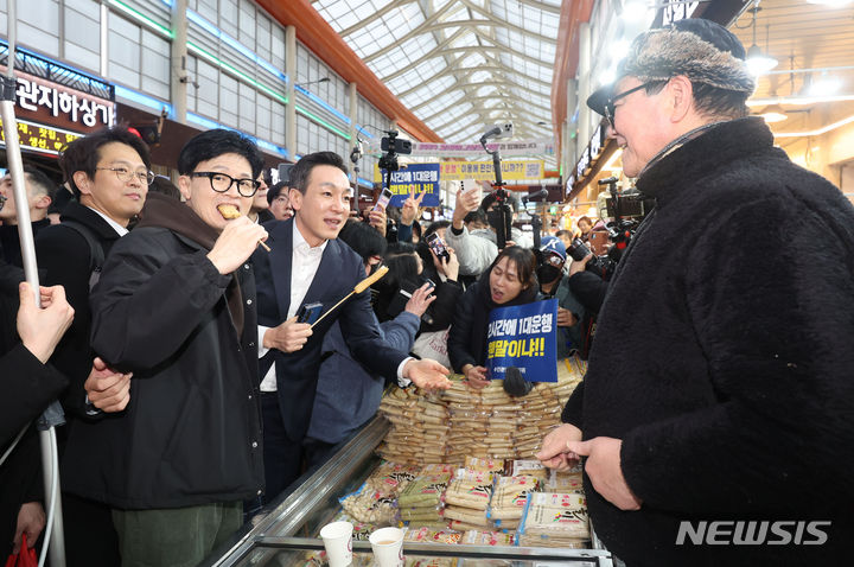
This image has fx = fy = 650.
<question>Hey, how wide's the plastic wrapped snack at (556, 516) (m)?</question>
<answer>0.16 m</answer>
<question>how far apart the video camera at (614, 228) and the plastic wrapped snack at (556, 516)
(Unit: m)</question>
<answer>1.32 m</answer>
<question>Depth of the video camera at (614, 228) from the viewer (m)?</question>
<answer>2.61 m</answer>
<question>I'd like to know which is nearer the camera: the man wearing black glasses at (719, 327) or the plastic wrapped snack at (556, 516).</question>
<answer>the man wearing black glasses</answer>
